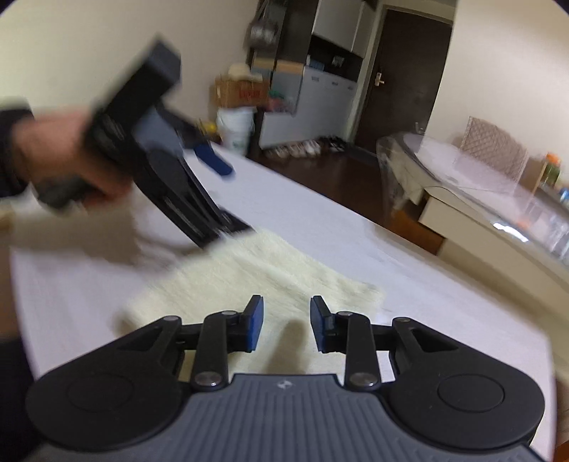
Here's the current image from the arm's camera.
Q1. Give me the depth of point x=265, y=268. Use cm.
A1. ~20.5 centimetres

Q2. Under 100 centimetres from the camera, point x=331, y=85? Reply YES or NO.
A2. NO

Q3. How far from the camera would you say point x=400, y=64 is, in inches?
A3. ~101.3 inches

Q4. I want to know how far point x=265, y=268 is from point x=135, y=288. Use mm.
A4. ~106 millimetres

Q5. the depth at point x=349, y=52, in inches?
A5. ~102.0 inches

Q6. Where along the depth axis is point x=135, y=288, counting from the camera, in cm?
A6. ~18.3 centimetres

